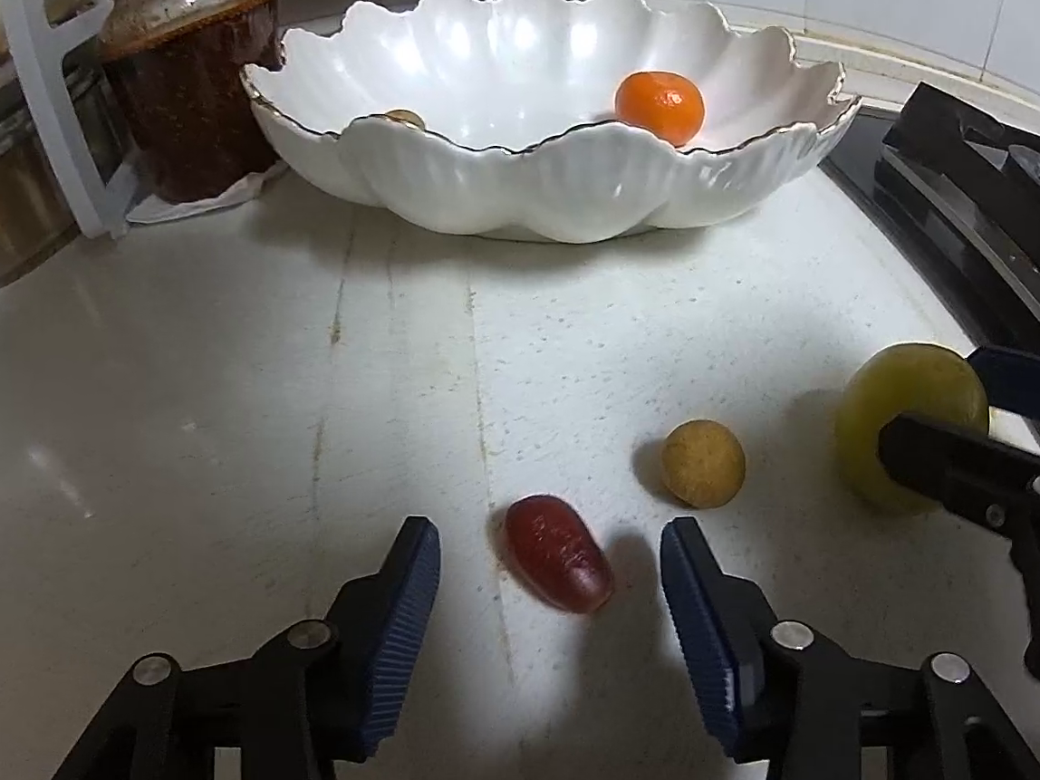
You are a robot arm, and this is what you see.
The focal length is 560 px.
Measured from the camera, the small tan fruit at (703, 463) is 13.3 cm away.
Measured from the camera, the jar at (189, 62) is 19.0 cm away.
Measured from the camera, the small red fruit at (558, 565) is 12.0 cm away.
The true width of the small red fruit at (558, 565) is 2.0 cm.
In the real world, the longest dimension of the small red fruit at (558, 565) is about 3.2 cm.
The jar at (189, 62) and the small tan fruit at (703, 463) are 27.6 cm apart.
